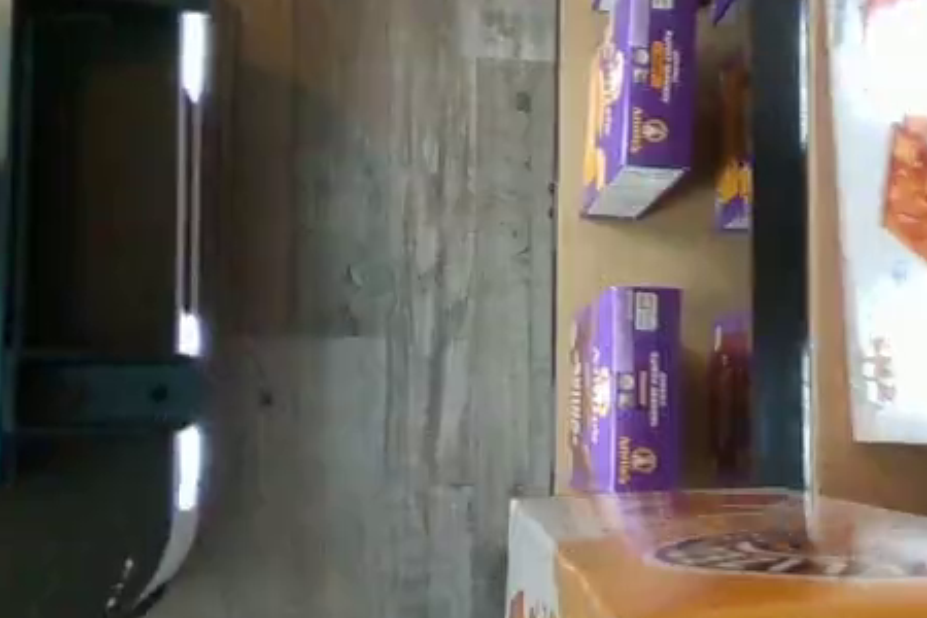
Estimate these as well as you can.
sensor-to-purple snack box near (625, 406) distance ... 81 centimeters.
